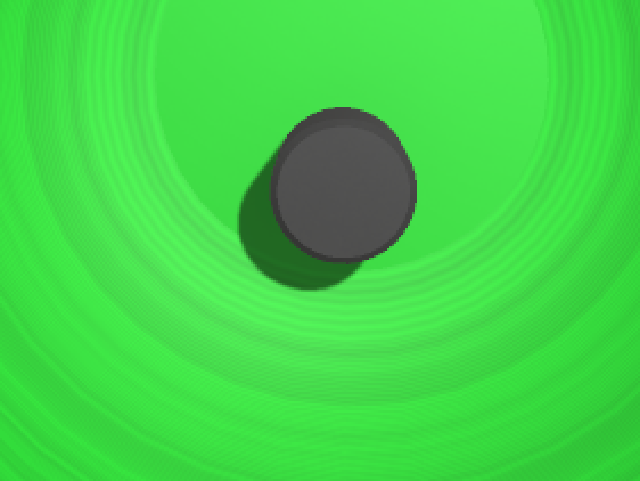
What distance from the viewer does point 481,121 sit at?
0.829 feet

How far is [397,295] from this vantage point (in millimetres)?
258

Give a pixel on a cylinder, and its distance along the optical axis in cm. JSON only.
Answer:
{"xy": [342, 185], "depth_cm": 22.8}

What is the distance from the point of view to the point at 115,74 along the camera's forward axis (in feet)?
0.818

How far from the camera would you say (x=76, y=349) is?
241 millimetres

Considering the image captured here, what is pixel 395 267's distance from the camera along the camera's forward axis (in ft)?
0.848

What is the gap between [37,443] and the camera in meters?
0.227

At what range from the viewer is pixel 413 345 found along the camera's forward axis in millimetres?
257

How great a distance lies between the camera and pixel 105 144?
0.251m
